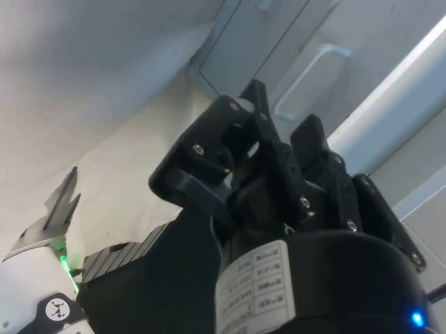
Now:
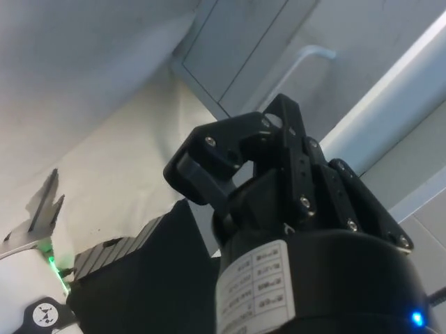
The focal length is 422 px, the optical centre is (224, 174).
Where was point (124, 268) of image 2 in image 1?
[128, 274]
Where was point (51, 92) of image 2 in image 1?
[78, 92]
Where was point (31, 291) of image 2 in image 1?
[44, 287]
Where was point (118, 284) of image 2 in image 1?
[122, 290]
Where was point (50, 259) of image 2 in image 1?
[62, 257]
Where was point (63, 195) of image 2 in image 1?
[80, 194]
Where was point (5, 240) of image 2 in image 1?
[21, 236]
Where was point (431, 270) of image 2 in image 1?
[430, 285]
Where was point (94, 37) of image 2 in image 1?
[121, 42]
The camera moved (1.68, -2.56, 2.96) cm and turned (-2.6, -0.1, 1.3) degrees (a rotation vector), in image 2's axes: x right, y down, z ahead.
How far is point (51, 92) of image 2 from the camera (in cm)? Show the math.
In image 1: (78, 92)
Lens distortion: small
Corrected for the turn = (78, 92) rotated by (2.6, 0.1, -1.3) degrees = (75, 75)
Disparity in x = 75 - 51 = 24 px
Pixels from centre = 75 - 224 = -149 px
Depth = (focal length * move right - pixels from centre * move ahead) / disparity = (422 * 1.68 - (-149) * 2.96) / 24 = (708.96 - (-441.04)) / 24 = 1150 / 24 = 47.9 cm
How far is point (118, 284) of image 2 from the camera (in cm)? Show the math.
In image 1: (122, 290)
Lens distortion: small
Corrected for the turn = (122, 290) rotated by (2.6, 0.1, -1.3) degrees = (126, 272)
Disparity in y = 272 - 284 = -12 px
Pixels from centre = 272 - 174 = 98 px
Depth = (focal length * move down - pixels from centre * move ahead) / disparity = (422 * (-2.56) - 98 * 2.96) / (-12) = (-1080.32 - 290.08) / (-12) = -1370.4 / (-12) = 114.2 cm
